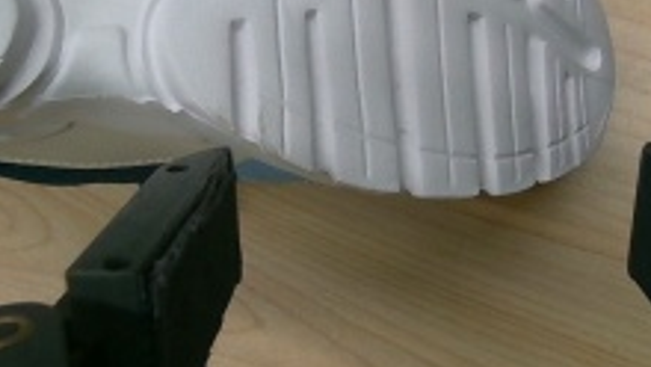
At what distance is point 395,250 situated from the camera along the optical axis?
0.639 ft

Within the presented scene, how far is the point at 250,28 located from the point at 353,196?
0.271 feet

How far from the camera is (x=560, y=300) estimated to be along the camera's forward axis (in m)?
0.183

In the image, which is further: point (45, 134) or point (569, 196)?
point (569, 196)

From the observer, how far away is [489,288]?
7.37 inches

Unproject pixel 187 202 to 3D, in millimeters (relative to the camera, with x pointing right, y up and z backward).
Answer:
(-17, -2, -85)

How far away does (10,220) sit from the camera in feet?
0.726

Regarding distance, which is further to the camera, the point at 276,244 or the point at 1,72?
the point at 276,244

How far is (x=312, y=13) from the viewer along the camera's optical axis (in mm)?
134

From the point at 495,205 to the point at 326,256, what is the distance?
0.175 feet

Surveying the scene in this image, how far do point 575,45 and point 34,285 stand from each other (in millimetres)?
179

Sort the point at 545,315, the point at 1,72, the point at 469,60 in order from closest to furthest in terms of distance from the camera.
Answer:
the point at 1,72 < the point at 469,60 < the point at 545,315

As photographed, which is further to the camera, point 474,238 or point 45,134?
point 474,238

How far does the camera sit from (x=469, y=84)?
0.141 m

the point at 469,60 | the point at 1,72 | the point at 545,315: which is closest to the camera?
the point at 1,72

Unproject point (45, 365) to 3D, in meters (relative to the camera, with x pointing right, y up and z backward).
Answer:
(-0.026, -0.017, -0.064)

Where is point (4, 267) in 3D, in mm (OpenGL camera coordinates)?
(-102, -27, -218)

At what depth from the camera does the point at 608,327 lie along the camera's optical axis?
17.9 cm

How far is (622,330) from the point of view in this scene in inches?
7.00

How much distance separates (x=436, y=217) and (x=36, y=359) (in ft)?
0.470

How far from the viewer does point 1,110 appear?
0.127 meters

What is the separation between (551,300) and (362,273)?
0.183ft

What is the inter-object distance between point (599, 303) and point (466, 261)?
0.040m
